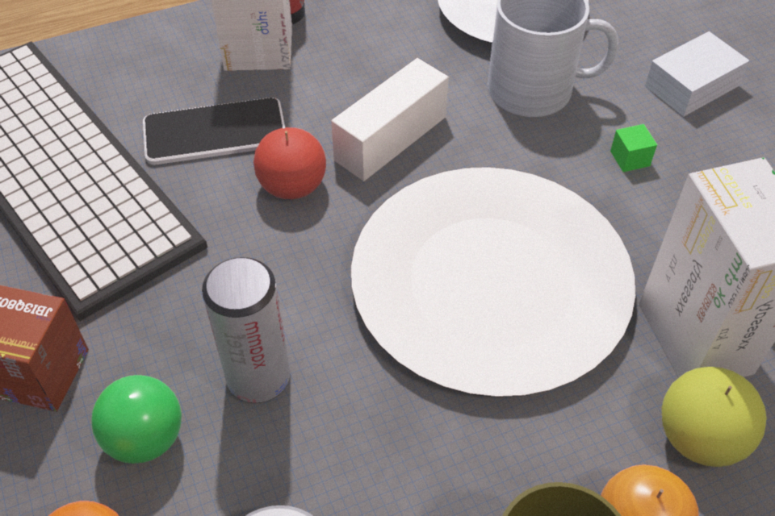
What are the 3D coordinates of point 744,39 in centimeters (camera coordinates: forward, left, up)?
(103.4, -39.9, 24.4)

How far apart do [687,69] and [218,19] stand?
48.4 cm

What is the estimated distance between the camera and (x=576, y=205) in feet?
2.838

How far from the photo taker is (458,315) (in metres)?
0.804

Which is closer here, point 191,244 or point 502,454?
point 502,454

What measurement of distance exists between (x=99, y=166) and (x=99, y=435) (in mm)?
309

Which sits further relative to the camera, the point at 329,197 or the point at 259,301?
the point at 329,197

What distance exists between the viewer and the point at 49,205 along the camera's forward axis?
0.863m

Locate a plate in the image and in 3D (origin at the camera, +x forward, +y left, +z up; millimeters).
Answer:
(493, 281), at (826, -95, -21)

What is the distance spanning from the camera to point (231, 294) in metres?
0.658

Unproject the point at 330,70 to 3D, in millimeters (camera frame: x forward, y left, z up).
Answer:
(1002, 62, 203)

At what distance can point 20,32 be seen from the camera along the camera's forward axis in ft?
6.898

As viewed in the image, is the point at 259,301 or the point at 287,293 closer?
the point at 259,301

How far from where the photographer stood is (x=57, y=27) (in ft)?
6.932

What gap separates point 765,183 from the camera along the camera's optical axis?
67.5cm

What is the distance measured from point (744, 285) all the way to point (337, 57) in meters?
0.535

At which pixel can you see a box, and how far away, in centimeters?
(718, 272), 67.1 centimeters

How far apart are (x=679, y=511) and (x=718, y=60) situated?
51.8 cm

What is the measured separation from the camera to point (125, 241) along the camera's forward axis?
0.837m
